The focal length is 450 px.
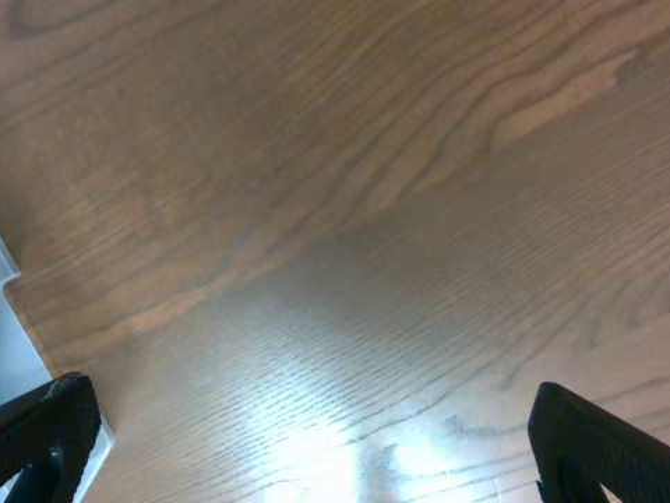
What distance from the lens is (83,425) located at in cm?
9.0

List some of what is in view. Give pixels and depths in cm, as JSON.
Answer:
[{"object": "wooden table", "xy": [423, 211], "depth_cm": 35.6}]

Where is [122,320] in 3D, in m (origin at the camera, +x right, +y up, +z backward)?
(-0.177, -0.057, -0.365)

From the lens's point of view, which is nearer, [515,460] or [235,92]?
[235,92]

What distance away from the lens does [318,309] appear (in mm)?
367

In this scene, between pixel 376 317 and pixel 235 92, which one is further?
pixel 376 317

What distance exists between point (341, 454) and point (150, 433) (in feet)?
0.544

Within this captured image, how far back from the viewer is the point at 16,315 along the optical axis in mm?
363

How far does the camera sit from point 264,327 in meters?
0.368

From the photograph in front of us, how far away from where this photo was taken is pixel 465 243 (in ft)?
1.184

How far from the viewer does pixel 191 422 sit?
14.97 inches

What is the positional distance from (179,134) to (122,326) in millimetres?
164

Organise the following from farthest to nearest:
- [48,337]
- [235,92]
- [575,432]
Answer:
[48,337] > [235,92] > [575,432]

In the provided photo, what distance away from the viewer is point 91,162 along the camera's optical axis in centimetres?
34.6

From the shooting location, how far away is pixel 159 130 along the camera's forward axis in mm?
343

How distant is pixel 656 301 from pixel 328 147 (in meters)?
0.285

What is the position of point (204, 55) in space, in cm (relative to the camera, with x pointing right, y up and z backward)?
(-9.9, 14.8, -33.5)

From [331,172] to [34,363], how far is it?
297 millimetres
